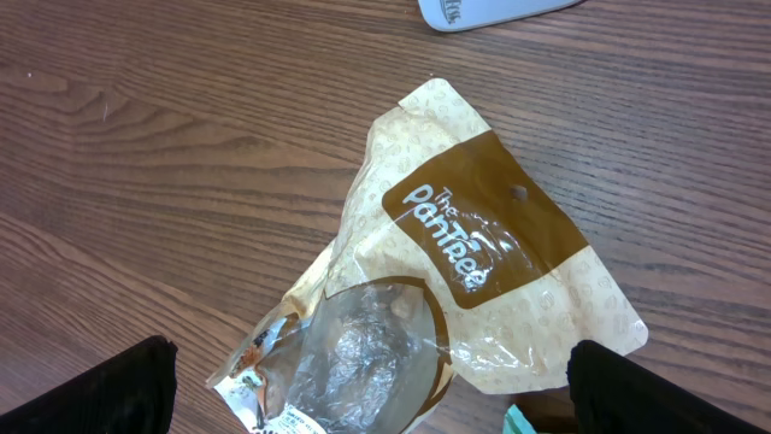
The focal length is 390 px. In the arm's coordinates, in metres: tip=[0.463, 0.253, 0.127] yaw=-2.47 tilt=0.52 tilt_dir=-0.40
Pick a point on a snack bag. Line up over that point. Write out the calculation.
Snack bag: at (459, 285)
Going straight down, the gripper lands at: (432, 297)
Error right in the image: about 0.012 m
Error up in the image: about 0.007 m
Image right, in the arm's axes = (cos(yaw), sin(yaw)) = (cos(-2.47), sin(-2.47)) = (-0.783, -0.622)
Image up, in the arm's axes = (-sin(yaw), cos(yaw)) = (0.622, -0.783)
Move = error right * image right + error up * image up = 0.012 * (-0.783, -0.622) + 0.007 * (0.622, -0.783) = (-0.005, -0.013) m
Goal = tip + move = (0.463, 0.253) + (-0.005, -0.013) = (0.458, 0.240) m
Length of the move = sqrt((-0.005)^2 + (-0.013)^2) = 0.014 m
Lined up before moving (within 0.02 m)? 0.014 < 0.02, so yes
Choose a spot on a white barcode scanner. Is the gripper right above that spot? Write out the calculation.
White barcode scanner: at (459, 19)
Going straight down, the gripper lands at: (432, 297)
Error right in the image: about 0.009 m
Error up in the image: about 0.145 m
Image right, in the arm's axes = (cos(yaw), sin(yaw)) = (cos(-2.47), sin(-2.47)) = (-0.783, -0.622)
Image up, in the arm's axes = (-sin(yaw), cos(yaw)) = (0.622, -0.783)
Move = error right * image right + error up * image up = 0.009 * (-0.783, -0.622) + 0.145 * (0.622, -0.783) = (0.083, -0.119) m
Goal = tip + move = (0.463, 0.253) + (0.083, -0.119) = (0.546, 0.134) m
Length of the move = sqrt(0.083^2 + (-0.119)^2) = 0.145 m
Lined up (within 0.02 m)? 0.145 >= 0.02, so no
